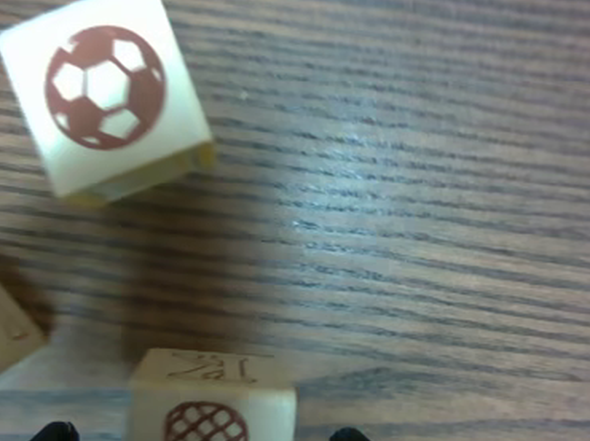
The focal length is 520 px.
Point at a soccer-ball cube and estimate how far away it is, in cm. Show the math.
Position in the image: (104, 75)
Endpoints: (106, 26), (106, 148)
Size in pixels = 148 - 26 = 122 px
True size ≈ 2.1 cm
Depth = focal length × true size / size in pixels = 520 × 2.1 / 122 = 9.0 cm
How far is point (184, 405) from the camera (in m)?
0.086
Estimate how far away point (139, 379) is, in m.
0.089
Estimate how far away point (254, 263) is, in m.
0.121
